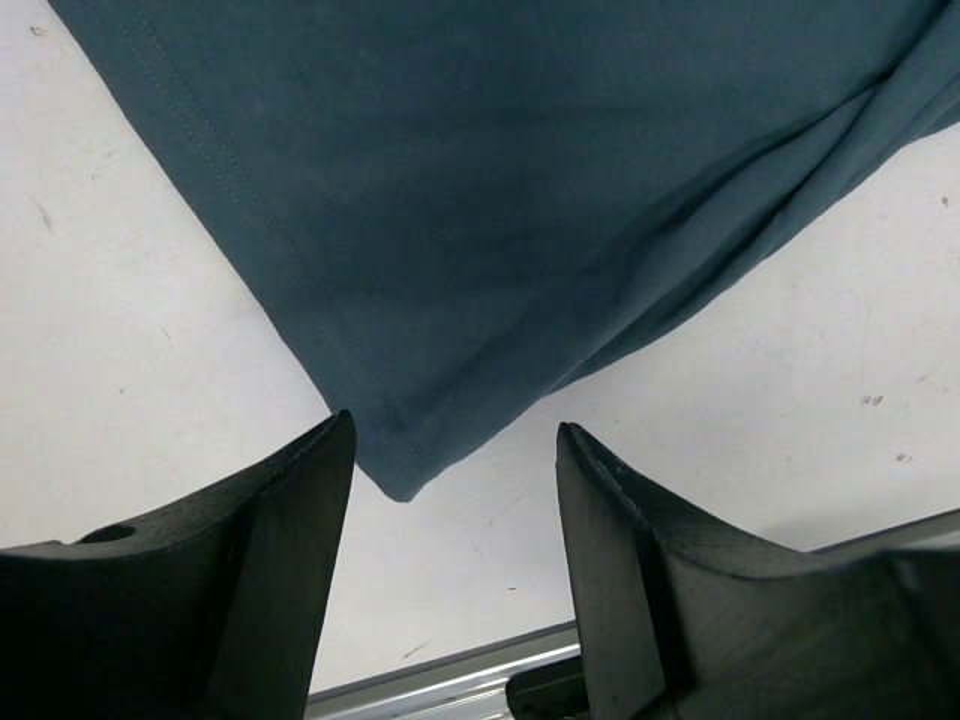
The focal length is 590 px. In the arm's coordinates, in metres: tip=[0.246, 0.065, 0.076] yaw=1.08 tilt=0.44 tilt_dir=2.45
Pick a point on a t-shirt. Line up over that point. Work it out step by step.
T-shirt: pixel (471, 198)
Where the gripper would land: (445, 329)
Gap right in the picture ~ 0.009 m
Gap up in the picture ~ 0.046 m
Picture right, in the arm's axes = (cos(yaw), sin(yaw)) = (cos(1.08), sin(1.08)) = (0.471, 0.882)
Picture up, in the arm's axes = (-sin(yaw), cos(yaw)) = (-0.882, 0.471)
Move = gap right * picture right + gap up * picture up = 0.009 * (0.471, 0.882) + 0.046 * (-0.882, 0.471) = (-0.036, 0.030) m
Goal = tip + move = (0.246, 0.065) + (-0.036, 0.030) = (0.210, 0.095) m
Length of the move = sqrt((-0.036)**2 + 0.030**2) = 0.047 m
Lined up before moving (within 0.02 m)? 0.047 >= 0.02, so no
